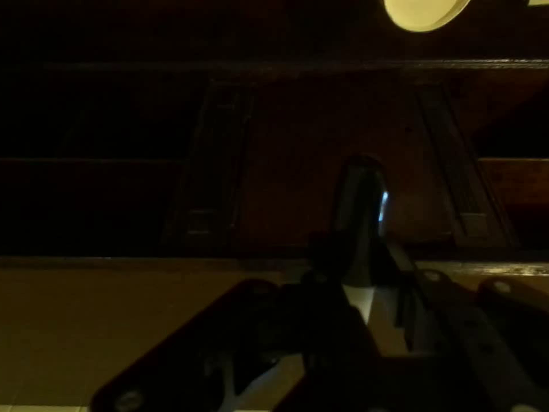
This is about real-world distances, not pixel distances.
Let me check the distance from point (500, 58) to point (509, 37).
0.8 inches

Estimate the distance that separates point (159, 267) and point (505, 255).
8.8 inches

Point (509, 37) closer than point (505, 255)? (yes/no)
no

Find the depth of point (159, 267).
10.6 inches

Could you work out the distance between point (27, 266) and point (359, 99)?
12.1 inches

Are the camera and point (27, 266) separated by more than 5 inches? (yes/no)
yes

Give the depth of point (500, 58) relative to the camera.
16.5 inches

